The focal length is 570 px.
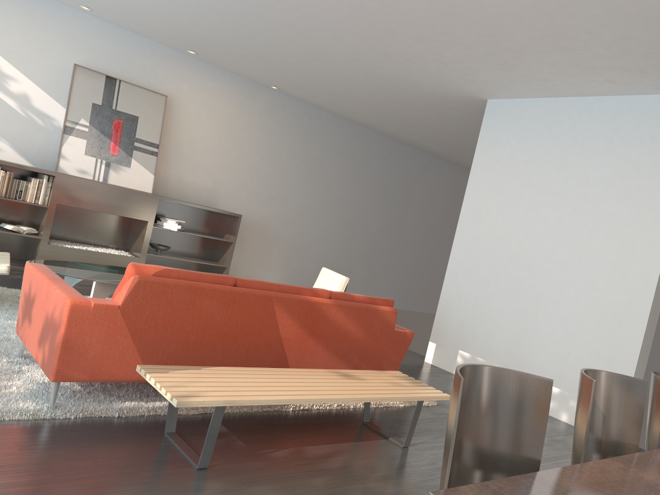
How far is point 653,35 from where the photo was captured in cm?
410

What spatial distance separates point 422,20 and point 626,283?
296 cm

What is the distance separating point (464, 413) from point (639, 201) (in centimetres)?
435

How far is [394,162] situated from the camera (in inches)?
422

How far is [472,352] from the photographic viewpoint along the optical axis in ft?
20.5

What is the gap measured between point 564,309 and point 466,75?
2577mm

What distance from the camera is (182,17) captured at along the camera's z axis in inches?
247

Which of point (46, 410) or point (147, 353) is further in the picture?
point (147, 353)

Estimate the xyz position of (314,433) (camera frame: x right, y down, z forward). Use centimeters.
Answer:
(-10, 119, 357)

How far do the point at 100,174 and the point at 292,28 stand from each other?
3.10 m

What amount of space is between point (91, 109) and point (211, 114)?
175 cm

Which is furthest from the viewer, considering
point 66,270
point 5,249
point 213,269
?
point 213,269

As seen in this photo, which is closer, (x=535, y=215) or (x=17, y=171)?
(x=535, y=215)

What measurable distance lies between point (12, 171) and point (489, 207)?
5516 millimetres

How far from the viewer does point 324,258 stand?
1006 centimetres

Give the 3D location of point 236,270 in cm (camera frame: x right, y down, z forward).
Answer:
(-147, 44, 897)

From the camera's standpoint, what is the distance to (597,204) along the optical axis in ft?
18.0

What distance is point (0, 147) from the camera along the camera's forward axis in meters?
6.69

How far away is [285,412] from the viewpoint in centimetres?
383

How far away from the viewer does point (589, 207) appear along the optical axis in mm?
5533

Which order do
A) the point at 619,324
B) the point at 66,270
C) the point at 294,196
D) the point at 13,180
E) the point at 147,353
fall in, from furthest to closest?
1. the point at 294,196
2. the point at 13,180
3. the point at 619,324
4. the point at 66,270
5. the point at 147,353

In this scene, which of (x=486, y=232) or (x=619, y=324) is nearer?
(x=619, y=324)

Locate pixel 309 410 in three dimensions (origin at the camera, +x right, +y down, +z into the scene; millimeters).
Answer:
(-142, 1170, 3986)
